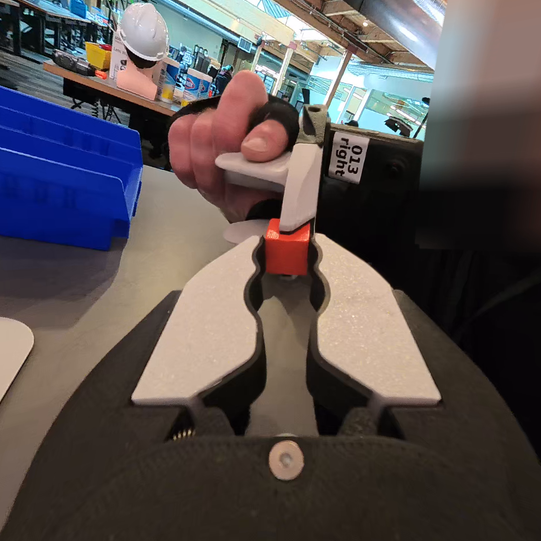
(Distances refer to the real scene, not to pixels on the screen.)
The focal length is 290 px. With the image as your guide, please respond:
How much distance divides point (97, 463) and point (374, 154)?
0.803 ft

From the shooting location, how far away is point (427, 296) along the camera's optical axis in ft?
1.127

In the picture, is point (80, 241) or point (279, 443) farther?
point (80, 241)

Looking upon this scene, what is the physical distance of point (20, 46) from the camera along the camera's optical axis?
4.345 metres

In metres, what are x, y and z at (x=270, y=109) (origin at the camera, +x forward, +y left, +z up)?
(0.171, -0.001, 0.098)

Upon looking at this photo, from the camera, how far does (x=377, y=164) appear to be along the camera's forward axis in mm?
229

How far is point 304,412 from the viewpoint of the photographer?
0.277 meters

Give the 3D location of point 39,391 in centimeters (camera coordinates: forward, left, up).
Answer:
(21.6, 16.3, -8.6)

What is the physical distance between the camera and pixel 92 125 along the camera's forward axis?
44.0 cm

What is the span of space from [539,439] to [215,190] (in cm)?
36.2

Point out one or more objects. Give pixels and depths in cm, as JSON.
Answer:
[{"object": "red cube", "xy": [285, 255], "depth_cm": 13.1}, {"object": "grey table", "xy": [59, 290], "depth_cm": 29.2}, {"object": "blue box", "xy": [40, 172], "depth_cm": 28.4}, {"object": "white hard hat", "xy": [143, 33], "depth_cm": 128.1}]

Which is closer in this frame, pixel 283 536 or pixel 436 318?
pixel 283 536

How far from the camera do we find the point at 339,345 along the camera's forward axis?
0.074 metres

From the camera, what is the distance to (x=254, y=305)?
0.328 ft

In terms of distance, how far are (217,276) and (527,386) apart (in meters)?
0.324

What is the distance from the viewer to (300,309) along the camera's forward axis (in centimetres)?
41.1

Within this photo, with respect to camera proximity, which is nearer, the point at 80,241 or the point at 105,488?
the point at 105,488

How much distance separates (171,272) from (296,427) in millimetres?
234
